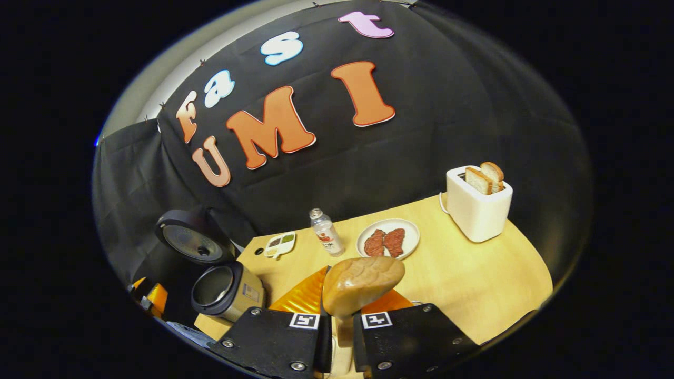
What's the depth of the surface at column 403, row 235 in this frame (mm)? Return JSON.
Answer:
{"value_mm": 465}
For this image, is the camera closer to the surface at column 373, row 168 or not, when compared with the wooden spoon seen at column 363, row 281? Return JSON.
Answer:
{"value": false}
Depth reading at the surface at column 307, row 138 (mm)? Return JSON.
Answer:
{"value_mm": 598}
So is the surface at column 369, row 174 further from the camera than 1000 mm, would you say? Return JSON.
Answer:
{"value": false}
Range to the surface at column 295, row 254 (mm)? Return JSON.
Answer:
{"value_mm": 598}
